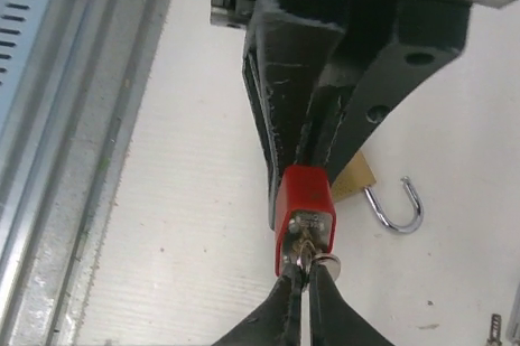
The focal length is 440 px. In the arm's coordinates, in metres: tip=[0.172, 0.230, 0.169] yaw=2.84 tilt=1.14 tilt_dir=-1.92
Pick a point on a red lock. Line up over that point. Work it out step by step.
Red lock: at (305, 215)
Spot straight below the gripper: (284, 305)
Offset right in the picture ≈ -0.001 m
Offset up in the picture ≈ 0.020 m
Picture right, in the arm's axes = (cos(yaw), sin(yaw)) = (cos(2.84), sin(2.84)) = (-0.955, 0.297)
Picture up, in the arm's axes = (-sin(yaw), cos(yaw)) = (-0.297, -0.955)
Move = offset right × picture right + offset up × picture up = -0.001 × (-0.955, 0.297) + 0.020 × (-0.297, -0.955) = (-0.005, -0.019) m
New position = tip + move = (0.172, 0.230) + (-0.005, -0.019) = (0.167, 0.211) m
Distance to move = √((-0.005)² + (-0.019)²) = 0.01965 m
Lined up already (within 0.02 m)? 0.01965 < 0.02, so yes
